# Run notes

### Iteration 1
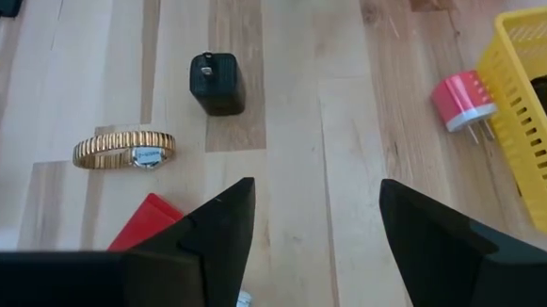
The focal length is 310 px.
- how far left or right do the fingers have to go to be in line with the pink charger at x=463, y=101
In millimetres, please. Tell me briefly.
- 109mm right, roughly.
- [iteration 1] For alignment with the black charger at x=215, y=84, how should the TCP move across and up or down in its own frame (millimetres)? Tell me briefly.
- Roughly 60mm left and 18mm up.
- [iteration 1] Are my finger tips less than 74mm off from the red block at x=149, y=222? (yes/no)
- no

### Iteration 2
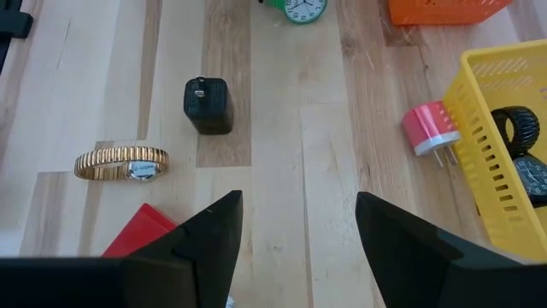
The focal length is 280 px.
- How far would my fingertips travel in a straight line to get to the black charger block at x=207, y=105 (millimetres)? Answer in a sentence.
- The fingertips are 128mm from the black charger block at x=207, y=105.

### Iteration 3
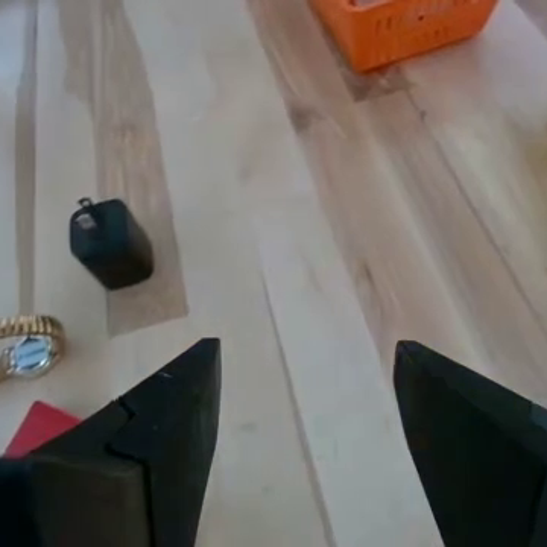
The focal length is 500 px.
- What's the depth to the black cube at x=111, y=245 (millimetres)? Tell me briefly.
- Around 252mm.
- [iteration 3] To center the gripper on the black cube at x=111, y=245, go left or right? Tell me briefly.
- From what I can see, left.
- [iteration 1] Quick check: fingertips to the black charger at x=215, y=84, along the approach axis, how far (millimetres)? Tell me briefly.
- Roughly 110mm ahead of the tips.
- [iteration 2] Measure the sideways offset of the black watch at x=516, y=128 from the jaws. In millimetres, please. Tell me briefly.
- Estimate: 174mm right.
